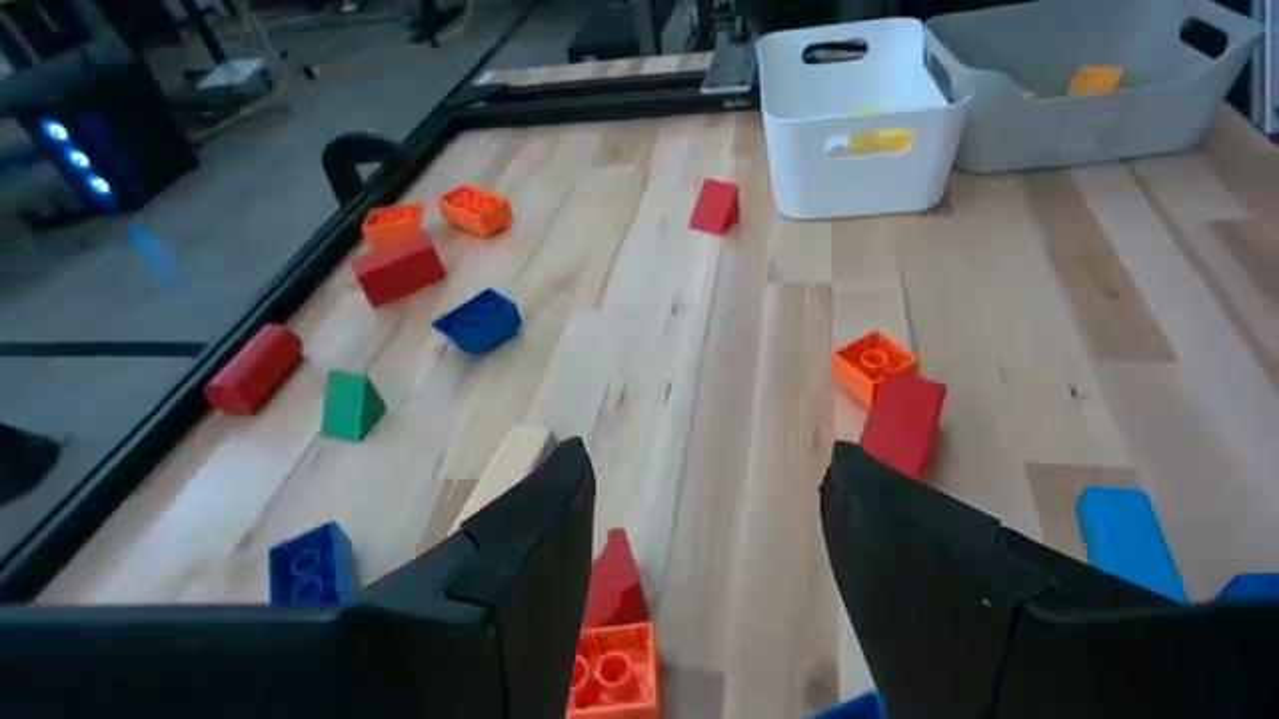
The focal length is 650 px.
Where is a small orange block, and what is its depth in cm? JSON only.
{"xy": [872, 358], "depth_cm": 34.5}
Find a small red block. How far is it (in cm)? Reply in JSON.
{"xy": [254, 372], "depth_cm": 41.4}
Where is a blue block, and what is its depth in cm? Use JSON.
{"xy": [312, 578], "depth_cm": 29.1}
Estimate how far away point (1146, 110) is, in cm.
45.4
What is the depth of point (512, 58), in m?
3.57
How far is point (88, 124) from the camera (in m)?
2.78
